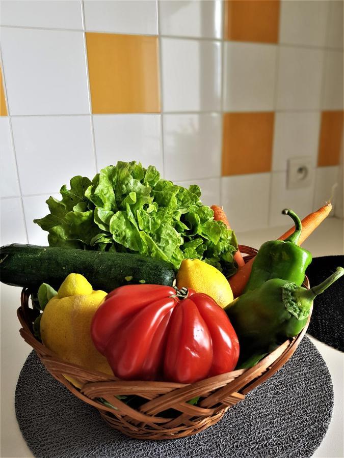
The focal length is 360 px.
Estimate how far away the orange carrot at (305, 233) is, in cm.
80.5
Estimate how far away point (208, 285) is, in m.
0.528
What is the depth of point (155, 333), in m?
0.385
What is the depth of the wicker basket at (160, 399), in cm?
38.5
